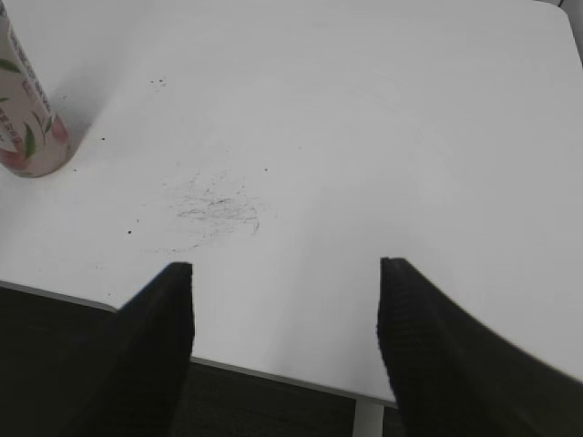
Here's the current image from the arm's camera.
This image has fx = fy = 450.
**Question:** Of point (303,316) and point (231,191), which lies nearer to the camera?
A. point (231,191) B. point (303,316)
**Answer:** B

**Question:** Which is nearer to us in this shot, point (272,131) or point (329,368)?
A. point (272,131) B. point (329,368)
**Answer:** B

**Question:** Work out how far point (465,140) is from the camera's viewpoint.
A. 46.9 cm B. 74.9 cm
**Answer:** A

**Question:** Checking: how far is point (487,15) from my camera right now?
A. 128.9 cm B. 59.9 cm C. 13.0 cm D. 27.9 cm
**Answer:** B

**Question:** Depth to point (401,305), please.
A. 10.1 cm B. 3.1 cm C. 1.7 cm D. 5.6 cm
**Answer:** A

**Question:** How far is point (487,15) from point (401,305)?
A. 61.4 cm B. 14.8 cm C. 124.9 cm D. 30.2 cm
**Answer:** A

